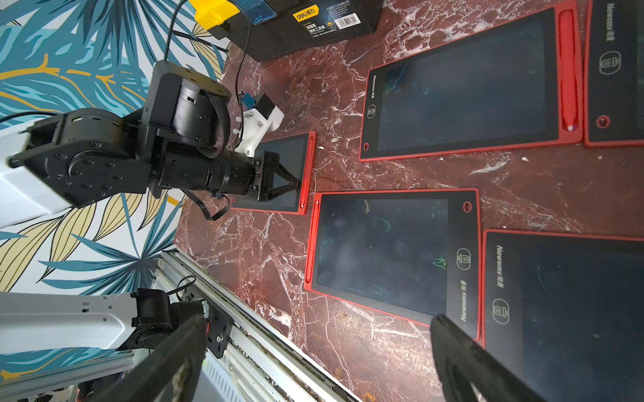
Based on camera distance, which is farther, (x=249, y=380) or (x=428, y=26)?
(x=249, y=380)

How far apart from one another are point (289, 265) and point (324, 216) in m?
0.103

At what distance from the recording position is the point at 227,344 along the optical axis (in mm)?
430

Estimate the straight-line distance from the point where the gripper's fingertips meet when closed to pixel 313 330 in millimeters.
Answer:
271

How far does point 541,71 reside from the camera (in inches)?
9.09

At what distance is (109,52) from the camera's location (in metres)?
0.548

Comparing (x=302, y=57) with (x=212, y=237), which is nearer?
(x=302, y=57)

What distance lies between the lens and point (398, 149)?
30.6 centimetres

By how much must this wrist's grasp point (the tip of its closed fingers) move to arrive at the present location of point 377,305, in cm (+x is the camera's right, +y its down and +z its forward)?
(7.6, 7.5, 18.7)

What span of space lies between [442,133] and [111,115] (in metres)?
0.370

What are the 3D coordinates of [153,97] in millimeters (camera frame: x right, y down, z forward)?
(-154, -88, 213)

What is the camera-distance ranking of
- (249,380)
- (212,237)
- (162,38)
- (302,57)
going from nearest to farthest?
(249,380) → (302,57) → (212,237) → (162,38)

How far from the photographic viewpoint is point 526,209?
22.0cm

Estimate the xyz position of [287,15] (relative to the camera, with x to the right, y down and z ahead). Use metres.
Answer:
(-0.049, -0.289, 0.384)

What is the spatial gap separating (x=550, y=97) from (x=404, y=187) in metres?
0.159

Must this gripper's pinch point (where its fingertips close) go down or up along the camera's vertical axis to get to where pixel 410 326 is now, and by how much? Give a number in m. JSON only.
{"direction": "down", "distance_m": 0.087}

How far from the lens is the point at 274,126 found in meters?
0.342

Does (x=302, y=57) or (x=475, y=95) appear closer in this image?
(x=475, y=95)

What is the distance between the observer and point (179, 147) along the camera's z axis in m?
0.250

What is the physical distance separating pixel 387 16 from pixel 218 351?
0.629 m

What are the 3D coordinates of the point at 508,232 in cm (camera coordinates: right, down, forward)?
(18.9, 3.1, 22.2)

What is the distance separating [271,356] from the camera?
0.368 meters

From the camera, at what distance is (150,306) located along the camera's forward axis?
39.0cm

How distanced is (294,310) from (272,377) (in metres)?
0.103

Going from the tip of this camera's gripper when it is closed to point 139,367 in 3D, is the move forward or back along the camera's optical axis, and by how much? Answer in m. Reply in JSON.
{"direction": "back", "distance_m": 0.028}

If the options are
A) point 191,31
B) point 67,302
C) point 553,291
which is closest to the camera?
point 553,291

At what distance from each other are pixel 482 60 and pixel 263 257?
1.382 ft
